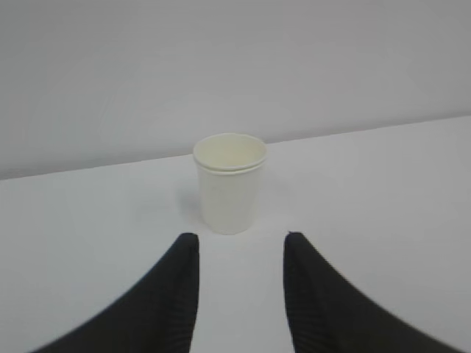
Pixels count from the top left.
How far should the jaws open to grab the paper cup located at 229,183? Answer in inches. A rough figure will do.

Around 2 inches

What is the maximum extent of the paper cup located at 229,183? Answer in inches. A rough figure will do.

Around 4 inches

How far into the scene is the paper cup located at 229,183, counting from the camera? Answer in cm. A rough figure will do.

Around 33 centimeters

